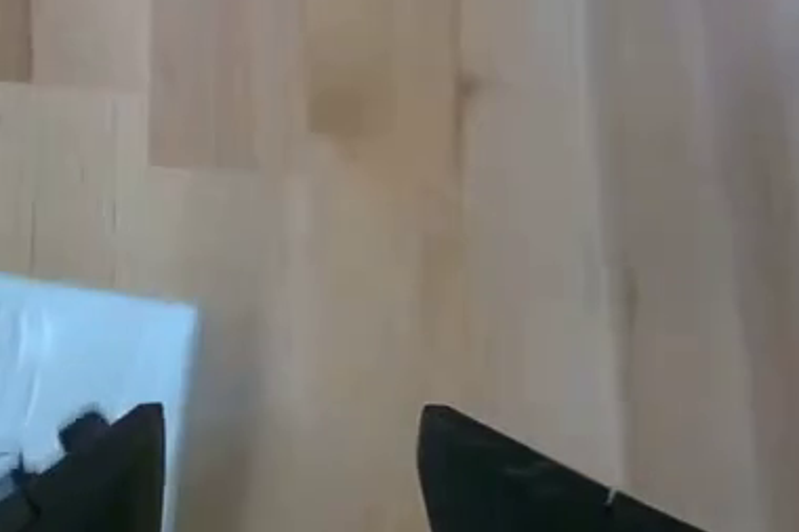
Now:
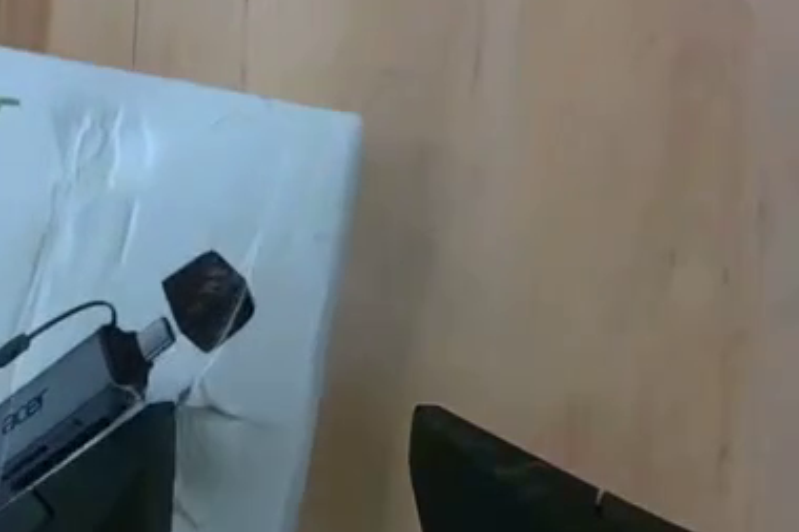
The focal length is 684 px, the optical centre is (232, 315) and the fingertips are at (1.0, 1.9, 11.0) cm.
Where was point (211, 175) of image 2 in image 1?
[89, 356]
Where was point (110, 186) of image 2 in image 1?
[19, 364]
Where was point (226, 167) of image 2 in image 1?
[100, 349]
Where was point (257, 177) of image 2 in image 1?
[123, 353]
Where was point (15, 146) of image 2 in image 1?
out of view
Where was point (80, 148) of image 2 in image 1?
out of view
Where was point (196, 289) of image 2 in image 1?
[80, 437]
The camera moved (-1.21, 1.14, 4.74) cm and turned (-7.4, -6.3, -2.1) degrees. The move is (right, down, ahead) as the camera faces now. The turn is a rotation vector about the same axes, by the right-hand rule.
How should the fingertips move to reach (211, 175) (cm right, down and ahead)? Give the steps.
Match in image 1: (89, 356)
Lens distortion: small
With the camera's turn undone = (89, 356) rotated by (7.4, 6.3, 2.1) degrees = (166, 264)
Shift in y = 264 − 175 = 89 px
Pixels from centre = 264 − 315 = -51 px
Depth = (focal length × move down − pixels from centre × move ahead) ÷ shift = (684 × 1.14 − (-51) × 4.74) ÷ 89 = (779.76 − (-241.74)) ÷ 89 = 1021.5 ÷ 89 = 11.5 cm
Right of the camera = (x − centre x) × depth ÷ focal length = (211 − 232) × 11.5 ÷ 684 = -0.4 cm
Down from the camera = (y − centre y) × depth ÷ focal length = (175 − 315) × 11.5 ÷ 684 = -2.4 cm
Offset = (right, down, depth) − fingertips = (-0.4, -2.4, 11.5) − (1.0, 1.9, 11.0) = (-1.4, -4.3, 0.5) cm
If I closed now, would that point be between the fingertips? no
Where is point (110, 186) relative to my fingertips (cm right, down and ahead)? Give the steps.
Match in image 1: (19, 364)
Lens distortion: small
With the camera's turn undone = (19, 364) rotated by (7.4, 6.3, 2.1) degrees = (99, 269)
Shift in y = 269 − 186 = 83 px
Pixels from centre = 269 − 315 = -46 px
Depth = (focal length × move down − pixels from centre × move ahead) ÷ shift = (684 × 1.14 − (-46) × 4.74) ÷ 83 = (779.76 − (-218.04)) ÷ 83 = 997.8 ÷ 83 = 12.0 cm
Right of the camera = (x − centre x) × depth ÷ focal length = (110 − 232) × 12.0 ÷ 684 = -2.1 cm
Down from the camera = (y − centre y) × depth ÷ focal length = (186 − 315) × 12.0 ÷ 684 = -2.3 cm
Offset = (right, down, depth) − fingertips = (-2.1, -2.3, 12.0) − (1.0, 1.9, 11.0) = (-3.1, -4.2, 1.0) cm
If I closed now, would that point be between the fingertips? no
